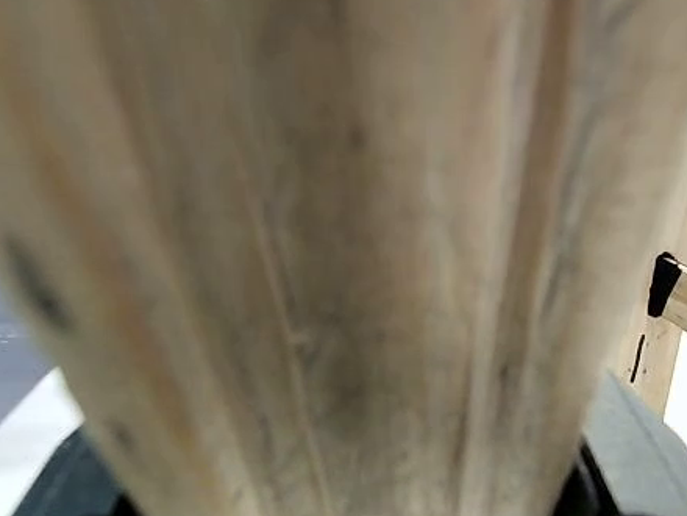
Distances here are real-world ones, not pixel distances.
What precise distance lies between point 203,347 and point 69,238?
0.073 feet

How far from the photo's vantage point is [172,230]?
0.062m

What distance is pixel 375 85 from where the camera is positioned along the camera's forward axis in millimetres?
58

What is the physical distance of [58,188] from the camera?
2.50 inches

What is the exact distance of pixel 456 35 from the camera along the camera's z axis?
5.6 centimetres

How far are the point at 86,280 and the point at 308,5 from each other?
0.044 meters

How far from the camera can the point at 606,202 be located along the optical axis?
63 mm

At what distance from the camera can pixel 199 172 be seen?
61mm

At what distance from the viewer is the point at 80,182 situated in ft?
0.201

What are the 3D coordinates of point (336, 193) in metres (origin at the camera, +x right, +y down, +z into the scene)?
(-0.001, -0.008, 0.061)

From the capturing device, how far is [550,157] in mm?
60

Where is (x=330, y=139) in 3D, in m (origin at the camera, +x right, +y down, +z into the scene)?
(-0.002, -0.015, 0.059)

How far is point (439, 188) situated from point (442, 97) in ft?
0.035

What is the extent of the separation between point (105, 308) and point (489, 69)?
0.058m

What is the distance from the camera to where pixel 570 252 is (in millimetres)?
64

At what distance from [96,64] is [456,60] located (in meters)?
0.043

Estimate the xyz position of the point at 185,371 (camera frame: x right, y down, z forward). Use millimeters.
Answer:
(-22, 16, 67)
